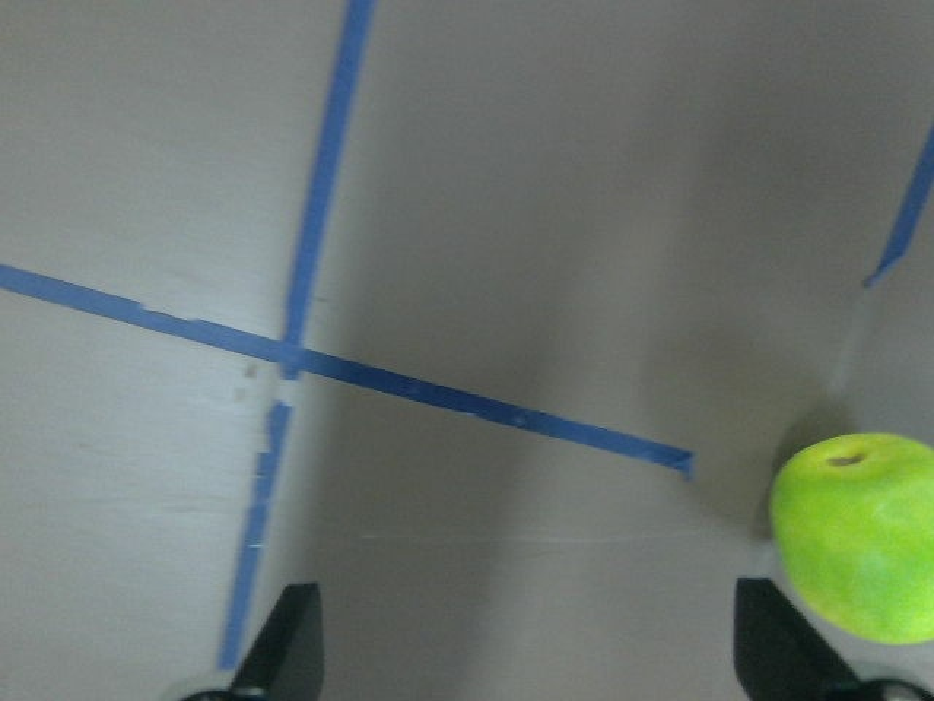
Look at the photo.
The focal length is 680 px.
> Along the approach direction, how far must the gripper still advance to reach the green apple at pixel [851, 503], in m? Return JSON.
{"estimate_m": 0.102}
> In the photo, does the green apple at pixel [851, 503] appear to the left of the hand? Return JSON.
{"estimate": false}
